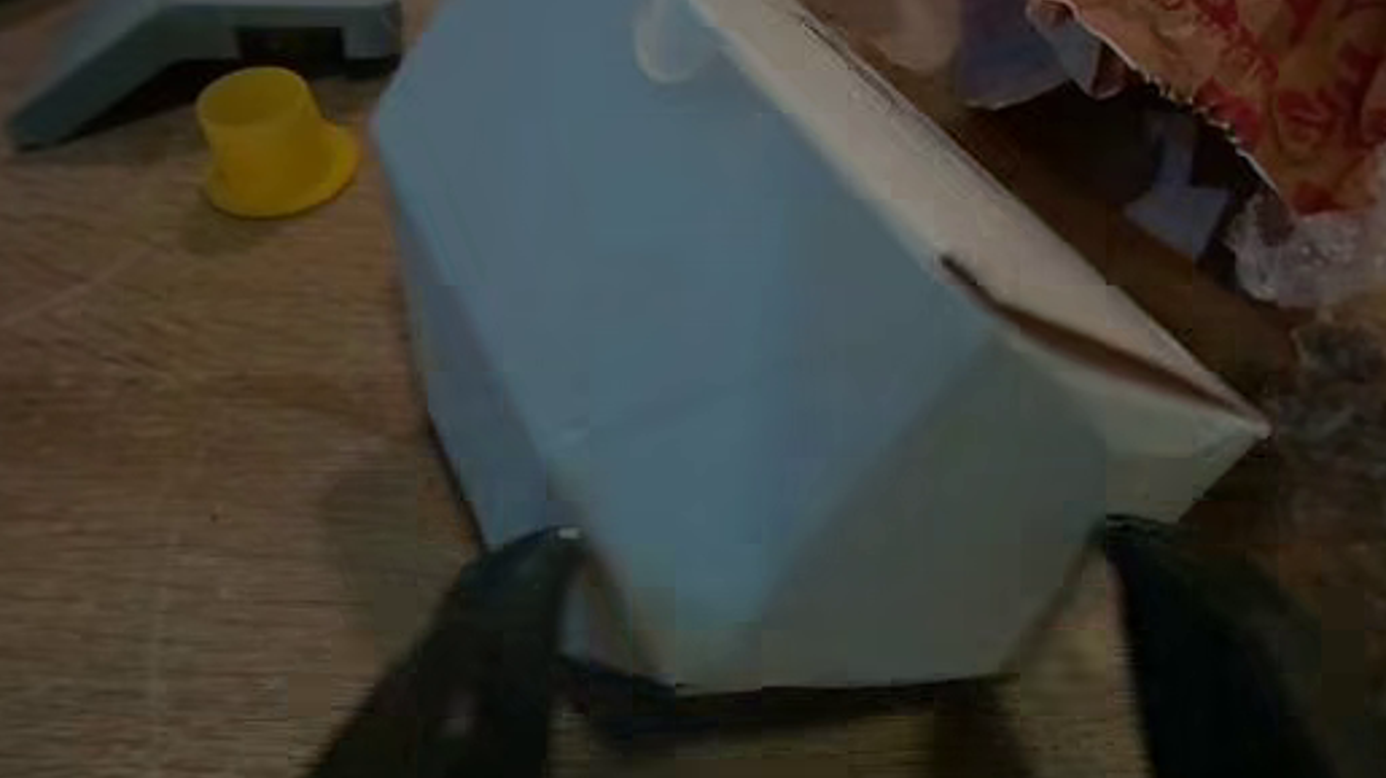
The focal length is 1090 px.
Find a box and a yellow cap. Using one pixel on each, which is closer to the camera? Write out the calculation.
Box: pixel (741, 332), depth: about 10.1 cm
Yellow cap: pixel (281, 160), depth: about 19.8 cm
Comparison: 10.1 < 19.8
Closer to the camera: box
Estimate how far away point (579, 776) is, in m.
0.132
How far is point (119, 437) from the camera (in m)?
0.166
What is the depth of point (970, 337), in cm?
8.9
